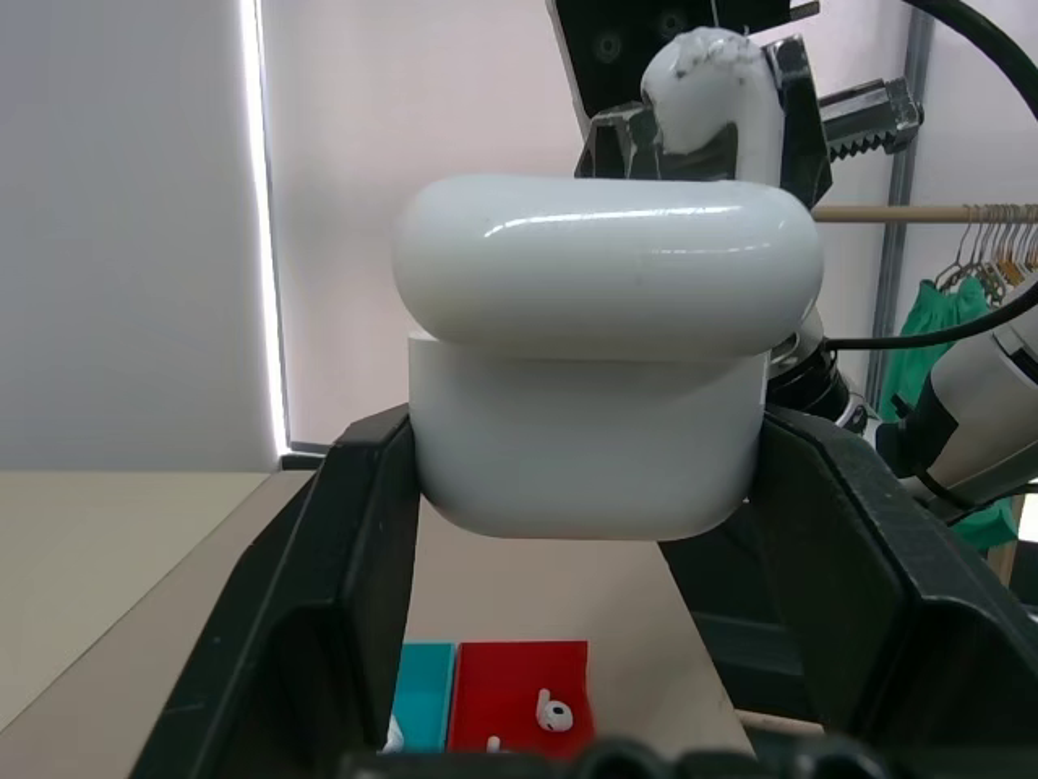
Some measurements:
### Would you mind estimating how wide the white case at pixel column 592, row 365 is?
49 millimeters

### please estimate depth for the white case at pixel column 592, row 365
85 millimeters

